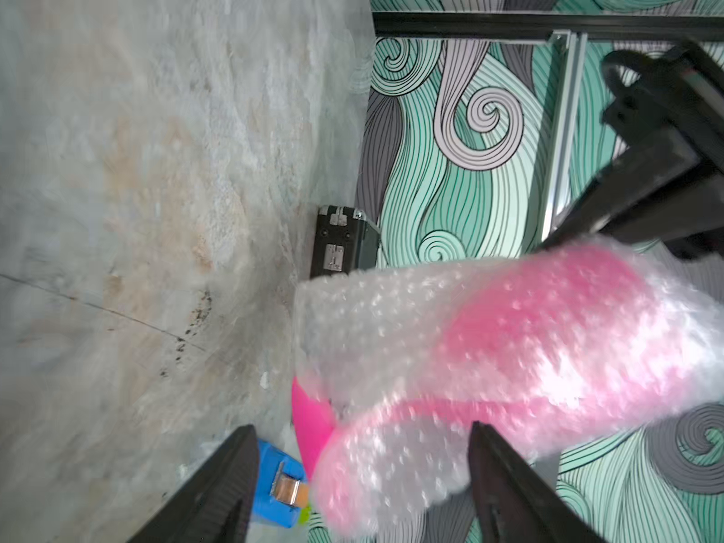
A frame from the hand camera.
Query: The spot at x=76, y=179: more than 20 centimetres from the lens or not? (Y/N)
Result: N.
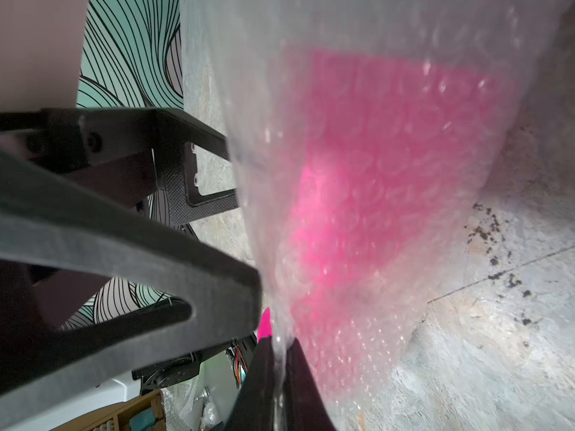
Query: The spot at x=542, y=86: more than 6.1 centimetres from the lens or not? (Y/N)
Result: Y.
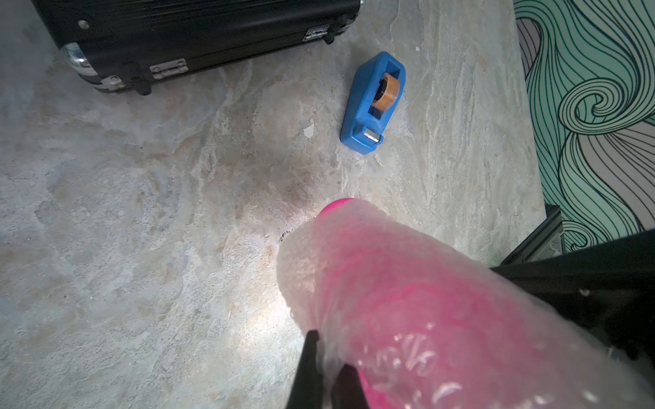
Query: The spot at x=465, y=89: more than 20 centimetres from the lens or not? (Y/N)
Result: Y.
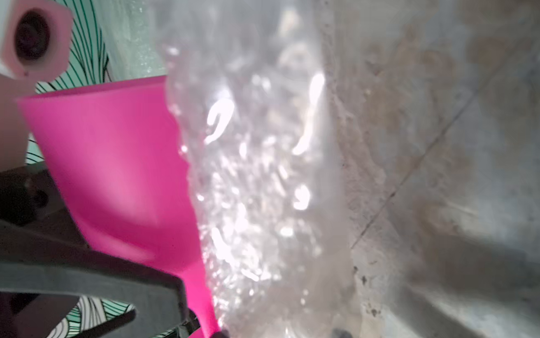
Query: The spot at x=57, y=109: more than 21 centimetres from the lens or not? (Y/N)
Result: N.
